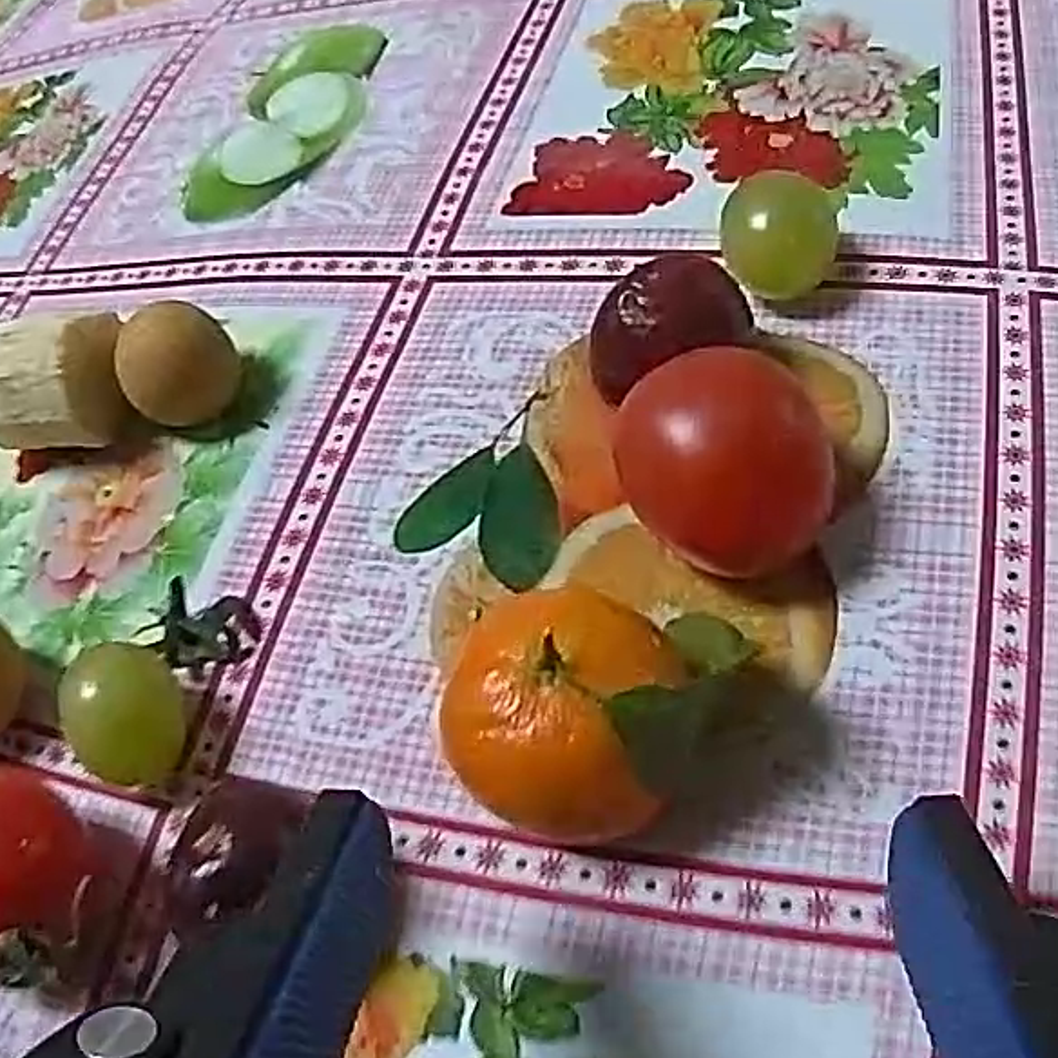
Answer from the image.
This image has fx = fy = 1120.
> To close the gap between the green grape located at (781, 225) and the small brown round fruit located at (176, 365) by moving only the green grape located at (781, 225), which way should the arm slide it in the image, right or left?
left
> After rotating the frame by 180°, which direction from the small brown round fruit located at (176, 365), right or left, would you look to find the tomato located at (720, 437)?
left
> If this photo were printed on thin paper and viewed from the back against a light, which side would the tomato located at (720, 437) be on, right or left?
left
